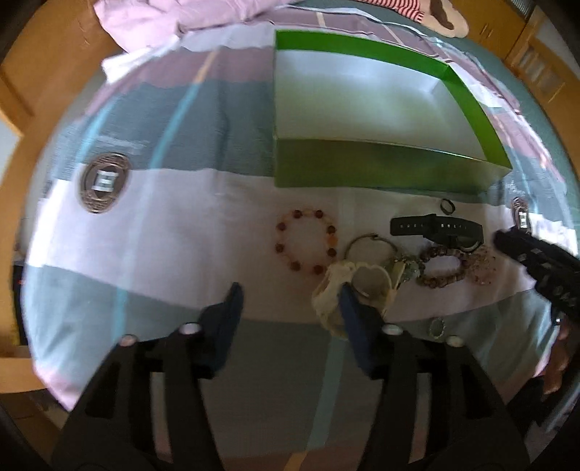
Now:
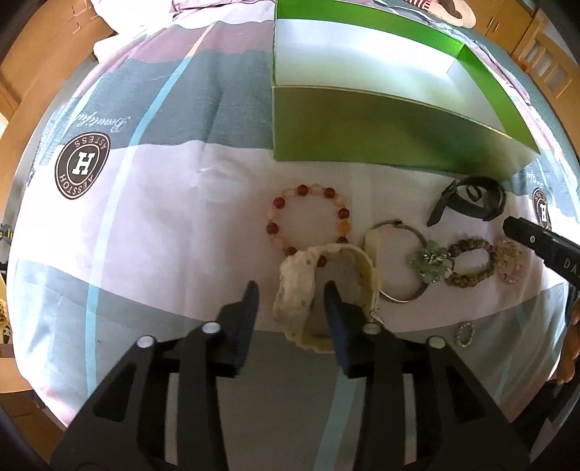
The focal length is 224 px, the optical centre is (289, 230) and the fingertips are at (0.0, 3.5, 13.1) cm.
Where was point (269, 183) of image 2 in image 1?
[272, 206]
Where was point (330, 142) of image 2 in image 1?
[322, 173]
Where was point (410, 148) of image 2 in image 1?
[392, 175]
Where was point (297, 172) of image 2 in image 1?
[294, 197]
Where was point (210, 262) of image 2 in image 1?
[227, 269]
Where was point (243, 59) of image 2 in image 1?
[246, 89]
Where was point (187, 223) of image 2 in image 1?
[206, 238]
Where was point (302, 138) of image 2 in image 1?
[298, 171]
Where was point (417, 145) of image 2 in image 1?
[398, 172]
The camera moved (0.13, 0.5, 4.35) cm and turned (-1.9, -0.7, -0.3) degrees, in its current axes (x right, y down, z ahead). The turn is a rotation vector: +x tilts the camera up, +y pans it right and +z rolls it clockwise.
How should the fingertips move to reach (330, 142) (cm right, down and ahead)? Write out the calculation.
Match in image 1: (322, 173)
Lens distortion: too large to triangulate
Estimated depth ≈ 14.1 cm
Right of the camera ≈ 2.8 cm
Down from the camera ≈ -5.9 cm
Offset = (right, down, depth) - fingertips = (2.8, -5.9, 14.1) - (0.0, 3.5, 13.1) = (2.8, -9.4, 1.0) cm
Is that point where the fingertips would close? no
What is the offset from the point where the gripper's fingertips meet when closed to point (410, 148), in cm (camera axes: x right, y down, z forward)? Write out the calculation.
Match in image 1: (392, 175)
Lens distortion: too large to triangulate
Estimated depth ≈ 14.2 cm
Right of the camera ≈ 9.1 cm
Down from the camera ≈ -6.2 cm
Offset = (right, down, depth) - fingertips = (9.1, -6.2, 14.2) - (0.0, 3.5, 13.1) = (9.1, -9.7, 1.1) cm
Is that point where the fingertips would close? no
